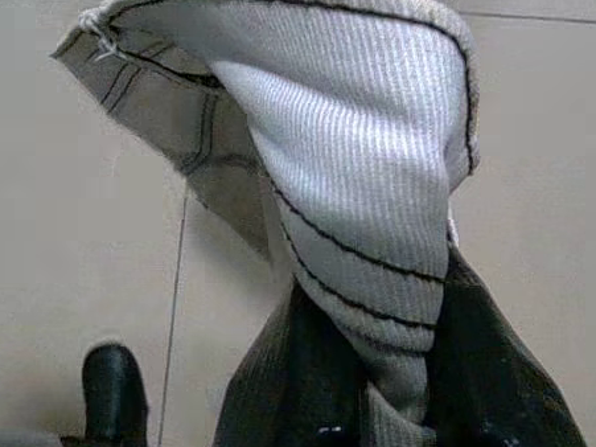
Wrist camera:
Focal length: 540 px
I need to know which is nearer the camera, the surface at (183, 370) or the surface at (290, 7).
the surface at (290, 7)
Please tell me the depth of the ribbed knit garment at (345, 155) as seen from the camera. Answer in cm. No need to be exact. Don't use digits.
six centimetres
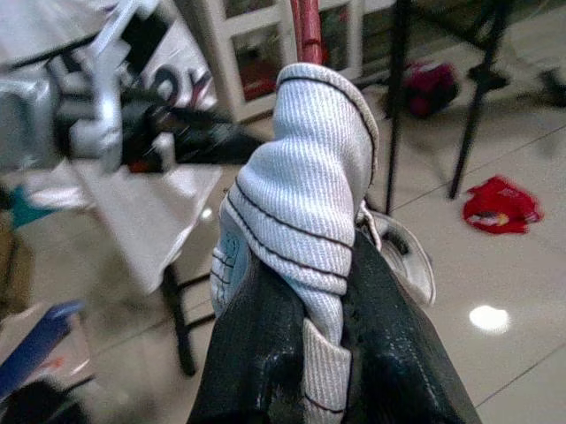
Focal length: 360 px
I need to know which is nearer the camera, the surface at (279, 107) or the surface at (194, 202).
the surface at (279, 107)
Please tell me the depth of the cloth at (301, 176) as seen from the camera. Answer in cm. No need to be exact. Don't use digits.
seven centimetres
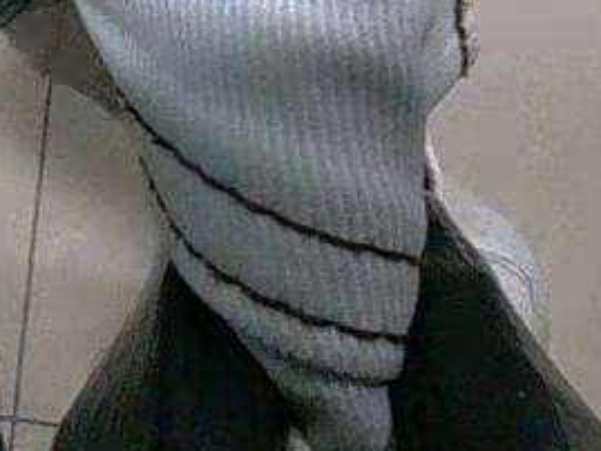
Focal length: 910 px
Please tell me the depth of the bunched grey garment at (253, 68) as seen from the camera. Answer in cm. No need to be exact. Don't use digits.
six centimetres
